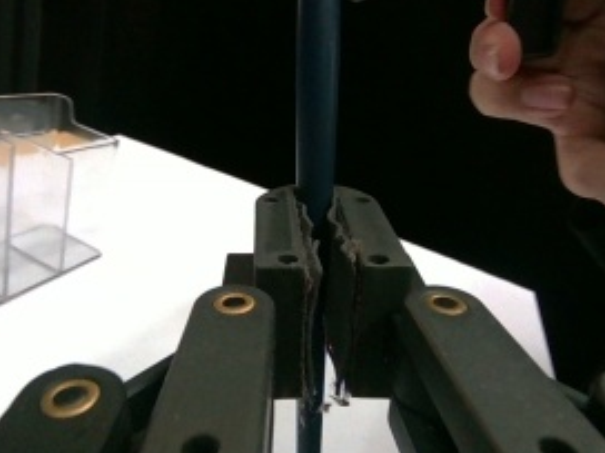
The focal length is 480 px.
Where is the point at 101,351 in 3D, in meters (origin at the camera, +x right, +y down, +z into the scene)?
(-0.109, 0.068, 0.254)

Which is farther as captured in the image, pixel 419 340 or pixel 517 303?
pixel 517 303

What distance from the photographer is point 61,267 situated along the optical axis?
30.0cm

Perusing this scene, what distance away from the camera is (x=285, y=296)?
7.1cm

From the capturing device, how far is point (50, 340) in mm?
250

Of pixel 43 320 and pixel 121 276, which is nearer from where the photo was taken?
pixel 43 320

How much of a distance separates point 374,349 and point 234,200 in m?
0.433

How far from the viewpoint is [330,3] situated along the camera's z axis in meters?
0.080

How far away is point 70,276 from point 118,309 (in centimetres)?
4.5

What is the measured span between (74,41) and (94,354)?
4.372 feet

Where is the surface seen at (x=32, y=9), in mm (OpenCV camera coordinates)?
(-1321, -1061, 2229)

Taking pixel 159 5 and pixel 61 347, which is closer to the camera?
pixel 61 347

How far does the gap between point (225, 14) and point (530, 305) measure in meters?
0.935

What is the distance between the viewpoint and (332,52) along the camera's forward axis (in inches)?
3.21

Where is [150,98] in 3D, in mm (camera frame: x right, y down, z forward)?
(-406, -340, 1247)

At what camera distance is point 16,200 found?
24.7cm

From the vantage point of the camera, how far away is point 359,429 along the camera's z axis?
0.260 meters

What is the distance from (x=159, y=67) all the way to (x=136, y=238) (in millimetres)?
970

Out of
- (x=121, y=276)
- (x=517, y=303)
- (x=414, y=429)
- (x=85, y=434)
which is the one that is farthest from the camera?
(x=517, y=303)

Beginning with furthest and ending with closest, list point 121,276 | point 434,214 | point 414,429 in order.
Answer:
point 434,214 > point 121,276 > point 414,429

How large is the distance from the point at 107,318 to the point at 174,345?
0.142 feet

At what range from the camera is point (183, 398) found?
51 mm

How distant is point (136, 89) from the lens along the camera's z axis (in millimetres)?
1261
